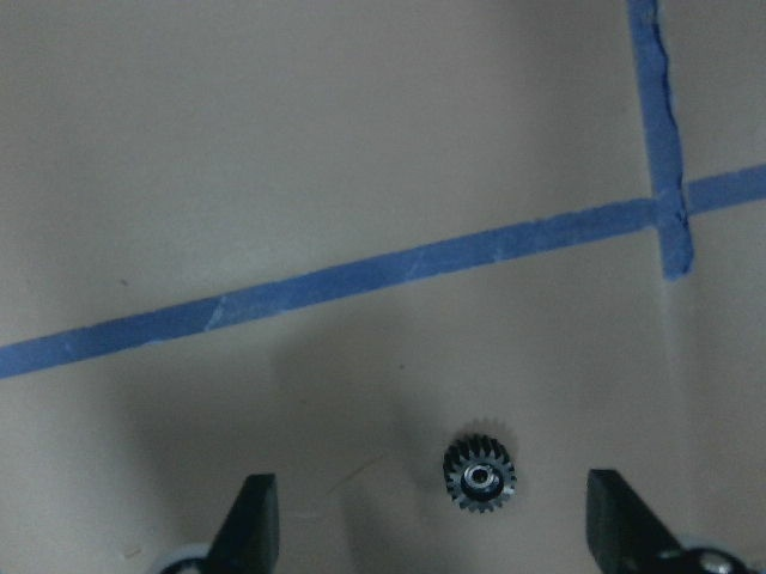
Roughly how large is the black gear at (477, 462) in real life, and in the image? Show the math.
Actual size ≈ 2.5 cm
Endpoints: (472, 435), (486, 509)
Size in pixels = sqrt((486 - 472)^2 + (509 - 435)^2) = 75 px
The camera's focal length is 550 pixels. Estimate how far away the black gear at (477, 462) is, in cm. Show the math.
Depth = focal length * actual size / size in pixels = 550 * 2.5 / 75 = 18.3 cm
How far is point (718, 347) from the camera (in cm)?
17.4
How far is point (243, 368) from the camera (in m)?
0.17
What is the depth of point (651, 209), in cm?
16.5
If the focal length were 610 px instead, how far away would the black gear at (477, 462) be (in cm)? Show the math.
Depth = focal length * actual size / size in pixels = 610 * 2.5 / 75 = 20.3 cm
